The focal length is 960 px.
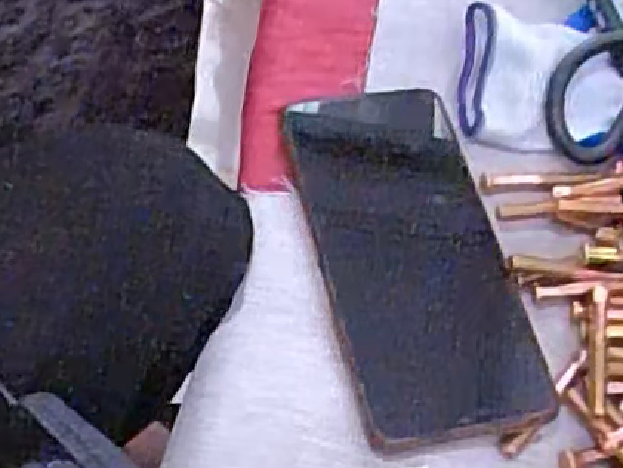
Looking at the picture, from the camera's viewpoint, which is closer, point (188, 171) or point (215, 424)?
point (215, 424)

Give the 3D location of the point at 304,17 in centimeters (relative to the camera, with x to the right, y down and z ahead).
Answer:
(-0.4, -10.8, 47.8)

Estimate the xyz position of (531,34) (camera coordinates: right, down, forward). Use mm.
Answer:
(107, -96, 465)

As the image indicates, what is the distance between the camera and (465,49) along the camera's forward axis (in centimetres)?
46.9

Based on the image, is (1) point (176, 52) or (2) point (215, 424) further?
(1) point (176, 52)

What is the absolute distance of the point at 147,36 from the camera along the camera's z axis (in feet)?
2.03

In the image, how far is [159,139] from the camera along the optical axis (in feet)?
2.16

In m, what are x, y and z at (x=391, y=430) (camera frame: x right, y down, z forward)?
(0.031, 0.075, 0.367)

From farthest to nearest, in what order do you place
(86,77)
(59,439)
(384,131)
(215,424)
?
(86,77), (384,131), (215,424), (59,439)

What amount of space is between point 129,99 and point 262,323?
0.970 ft

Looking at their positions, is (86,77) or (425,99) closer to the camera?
(425,99)

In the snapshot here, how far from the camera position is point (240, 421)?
36.6 cm

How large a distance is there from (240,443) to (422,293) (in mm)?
98

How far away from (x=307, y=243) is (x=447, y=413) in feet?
0.30

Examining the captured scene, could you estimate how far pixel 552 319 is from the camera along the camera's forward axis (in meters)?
0.41

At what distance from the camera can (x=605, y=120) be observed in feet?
1.50

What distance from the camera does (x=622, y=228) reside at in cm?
41.7

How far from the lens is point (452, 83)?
0.45 metres

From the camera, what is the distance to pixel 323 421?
0.37 m

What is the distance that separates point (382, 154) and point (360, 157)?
0.01m

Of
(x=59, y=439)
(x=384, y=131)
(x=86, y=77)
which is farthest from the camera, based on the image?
(x=86, y=77)

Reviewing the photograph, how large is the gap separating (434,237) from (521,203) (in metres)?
0.05
